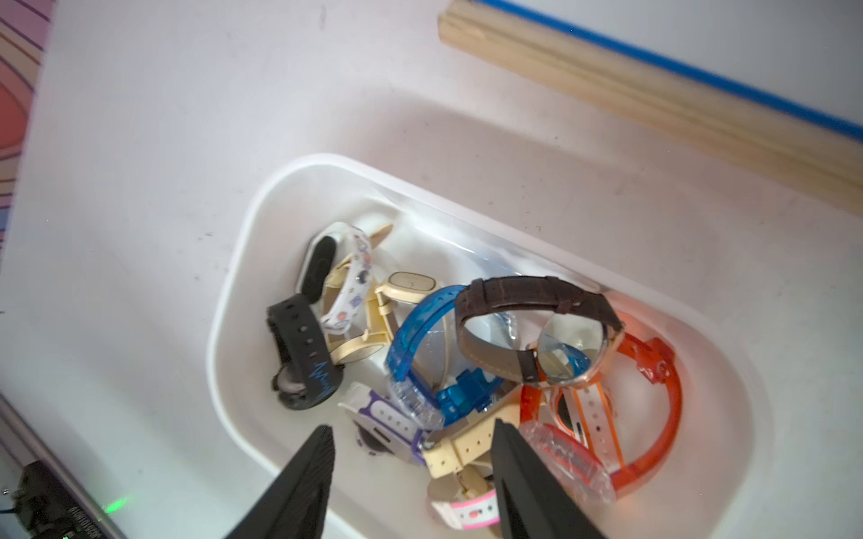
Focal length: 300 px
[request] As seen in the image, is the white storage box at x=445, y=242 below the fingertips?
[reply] no
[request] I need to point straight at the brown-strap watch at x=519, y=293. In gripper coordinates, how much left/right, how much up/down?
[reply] 42 millimeters to the right, 22 millimeters up
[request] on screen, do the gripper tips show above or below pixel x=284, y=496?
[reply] above
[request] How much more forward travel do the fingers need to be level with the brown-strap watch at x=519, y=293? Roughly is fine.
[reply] 49 millimeters
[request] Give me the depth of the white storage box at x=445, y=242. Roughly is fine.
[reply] 199 millimeters
